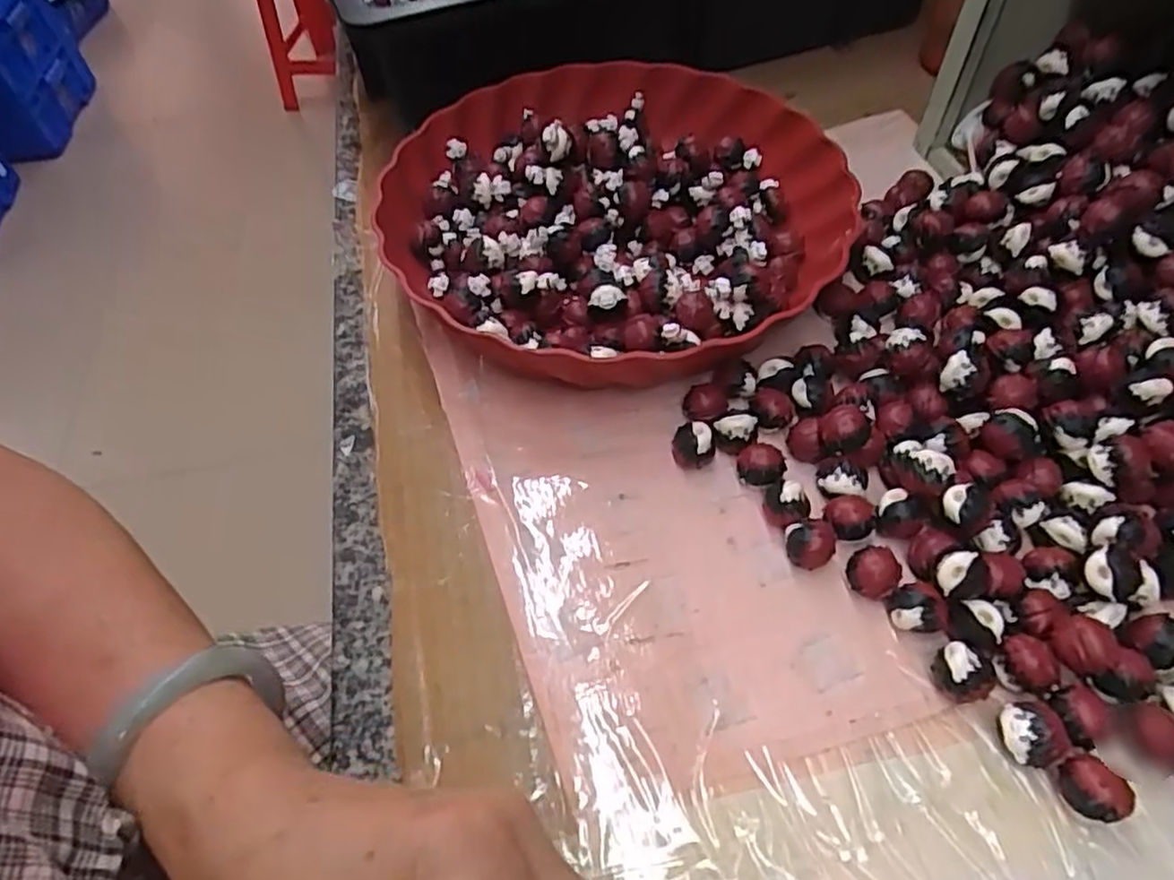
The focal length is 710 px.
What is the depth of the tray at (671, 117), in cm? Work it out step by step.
Opposite edges: (371, 225), (858, 225)
Physical span ≈ 26.5 cm
Apparent span = 858 - 371 = 487 px
Depth = focal length * physical span / apparent span = 710 * 26.5 / 487 = 38.6 cm
